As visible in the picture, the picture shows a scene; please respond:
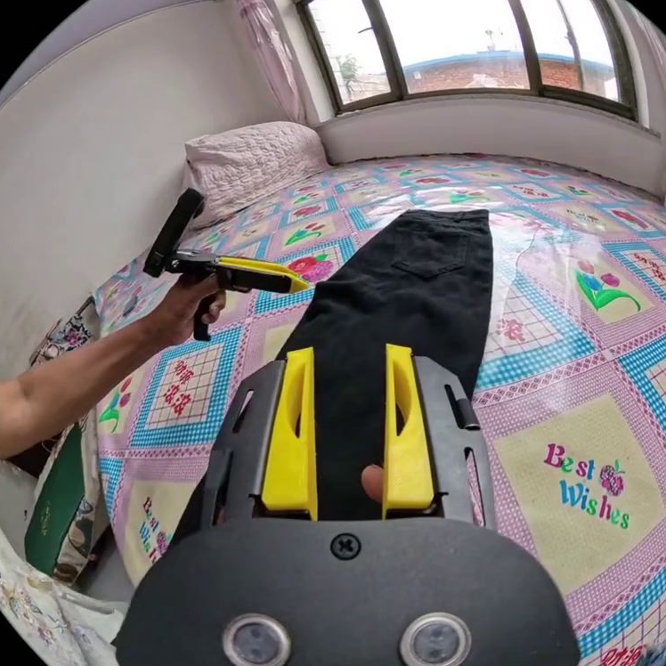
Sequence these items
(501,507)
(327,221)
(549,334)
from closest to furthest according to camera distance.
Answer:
(501,507), (549,334), (327,221)

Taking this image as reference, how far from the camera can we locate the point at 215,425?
0.36 metres

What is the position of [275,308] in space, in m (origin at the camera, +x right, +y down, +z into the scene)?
(-0.125, -0.055, 0.542)

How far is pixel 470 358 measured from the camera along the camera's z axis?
11.63 inches

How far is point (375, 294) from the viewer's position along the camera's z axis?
0.44m

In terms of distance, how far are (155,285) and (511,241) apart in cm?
146.2

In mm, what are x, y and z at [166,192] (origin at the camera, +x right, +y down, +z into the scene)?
(-1280, -1098, 1552)

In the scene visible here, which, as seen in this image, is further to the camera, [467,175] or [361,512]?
[467,175]

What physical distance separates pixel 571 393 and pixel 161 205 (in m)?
2.38

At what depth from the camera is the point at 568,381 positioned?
0.765 feet

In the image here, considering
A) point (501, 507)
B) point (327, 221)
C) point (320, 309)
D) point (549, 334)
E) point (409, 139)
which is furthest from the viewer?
point (409, 139)

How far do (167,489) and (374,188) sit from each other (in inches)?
48.04

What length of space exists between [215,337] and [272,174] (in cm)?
149.6

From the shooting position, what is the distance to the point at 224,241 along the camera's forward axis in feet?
3.68

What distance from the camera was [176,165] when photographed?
1.48 meters

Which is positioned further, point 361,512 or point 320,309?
point 320,309

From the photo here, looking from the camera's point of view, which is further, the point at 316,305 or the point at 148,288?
the point at 148,288

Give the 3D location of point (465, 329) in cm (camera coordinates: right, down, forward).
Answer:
(18.7, -0.8, 32.6)

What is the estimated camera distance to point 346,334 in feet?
1.30

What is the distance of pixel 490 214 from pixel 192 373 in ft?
2.84

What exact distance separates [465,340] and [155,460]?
1.796 ft

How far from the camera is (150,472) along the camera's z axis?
1.096ft

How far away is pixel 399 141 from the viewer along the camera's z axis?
1439 mm
